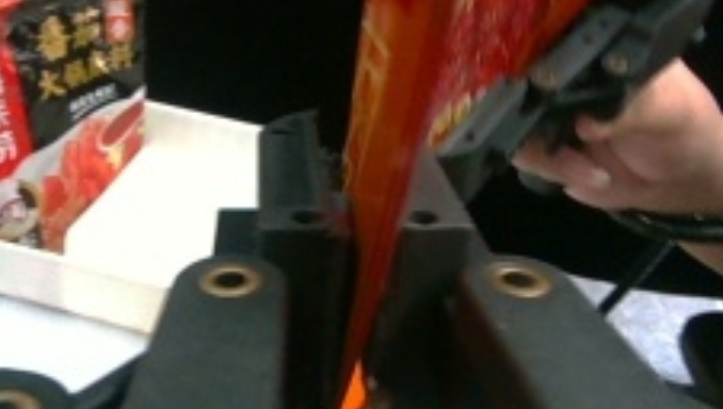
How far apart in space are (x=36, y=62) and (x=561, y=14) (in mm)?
300

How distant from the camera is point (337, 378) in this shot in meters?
0.087

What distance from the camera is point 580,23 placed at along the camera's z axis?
22.1 centimetres

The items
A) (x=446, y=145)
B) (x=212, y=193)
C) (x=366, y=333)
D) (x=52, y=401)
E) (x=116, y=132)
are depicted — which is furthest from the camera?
(x=212, y=193)

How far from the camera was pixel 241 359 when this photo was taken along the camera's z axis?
0.062m

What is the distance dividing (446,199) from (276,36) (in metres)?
1.066

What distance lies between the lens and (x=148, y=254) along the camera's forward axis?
47.4 cm

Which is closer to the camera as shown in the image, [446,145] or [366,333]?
[366,333]

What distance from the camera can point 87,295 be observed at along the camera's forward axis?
0.403 meters

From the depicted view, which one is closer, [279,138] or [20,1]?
[279,138]

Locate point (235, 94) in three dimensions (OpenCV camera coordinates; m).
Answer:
(-0.216, -0.187, 1.154)

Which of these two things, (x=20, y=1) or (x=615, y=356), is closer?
(x=615, y=356)

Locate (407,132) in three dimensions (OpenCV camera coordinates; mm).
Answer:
(5, -8, 73)

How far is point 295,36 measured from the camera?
3.613 ft

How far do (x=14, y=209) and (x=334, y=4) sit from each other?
76.3cm

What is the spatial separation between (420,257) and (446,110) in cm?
10.5

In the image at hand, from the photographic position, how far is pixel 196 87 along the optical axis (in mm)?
1161

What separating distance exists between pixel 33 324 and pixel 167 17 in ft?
2.696

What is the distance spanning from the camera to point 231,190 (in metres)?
0.502

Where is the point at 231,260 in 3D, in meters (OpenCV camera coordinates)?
(-0.015, 0.006, 0.078)

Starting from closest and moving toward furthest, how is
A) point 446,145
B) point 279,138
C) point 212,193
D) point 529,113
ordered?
point 279,138
point 446,145
point 529,113
point 212,193

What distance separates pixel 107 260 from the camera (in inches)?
17.93
